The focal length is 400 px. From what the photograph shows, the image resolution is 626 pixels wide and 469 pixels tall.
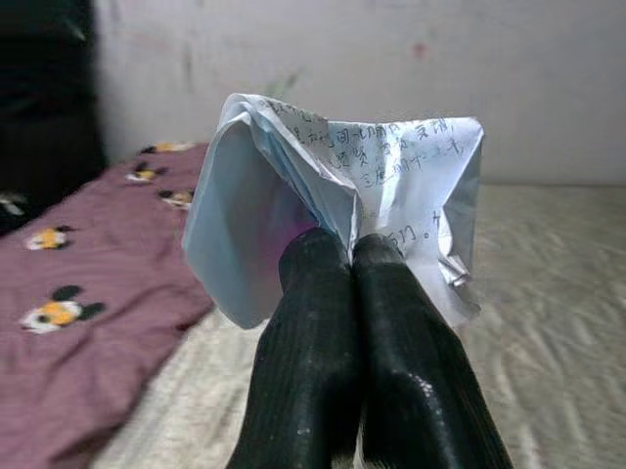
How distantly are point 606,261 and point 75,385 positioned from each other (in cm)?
99.7

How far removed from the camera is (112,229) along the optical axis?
0.973 meters

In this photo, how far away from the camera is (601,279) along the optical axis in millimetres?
775

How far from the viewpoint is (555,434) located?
0.498 metres

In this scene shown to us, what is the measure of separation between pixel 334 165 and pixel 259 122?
0.030m

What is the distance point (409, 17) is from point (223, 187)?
1.155 meters

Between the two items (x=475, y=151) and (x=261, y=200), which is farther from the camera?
(x=475, y=151)

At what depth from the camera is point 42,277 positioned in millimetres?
827

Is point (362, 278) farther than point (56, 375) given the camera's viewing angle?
No

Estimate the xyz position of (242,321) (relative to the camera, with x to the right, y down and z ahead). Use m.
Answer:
(-0.021, 0.028, 0.123)

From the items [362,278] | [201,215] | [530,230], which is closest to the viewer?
[362,278]

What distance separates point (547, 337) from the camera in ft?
2.117

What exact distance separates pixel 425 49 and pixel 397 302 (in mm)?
1191

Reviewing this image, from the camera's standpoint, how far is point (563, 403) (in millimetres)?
538

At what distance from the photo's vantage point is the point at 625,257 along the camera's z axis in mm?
837

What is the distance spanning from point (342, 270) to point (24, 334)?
30.93 inches

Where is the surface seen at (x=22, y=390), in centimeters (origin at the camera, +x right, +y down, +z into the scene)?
(-40.5, 22.3, 56.6)

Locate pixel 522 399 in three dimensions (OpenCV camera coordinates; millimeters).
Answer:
(290, 228, 544)

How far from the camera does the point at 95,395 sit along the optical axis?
1.768 feet

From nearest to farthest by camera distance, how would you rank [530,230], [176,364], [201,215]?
1. [201,215]
2. [176,364]
3. [530,230]

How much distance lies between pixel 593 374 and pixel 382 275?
671 mm

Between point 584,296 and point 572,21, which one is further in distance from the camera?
point 572,21

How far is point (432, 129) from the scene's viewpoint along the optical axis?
14.1cm
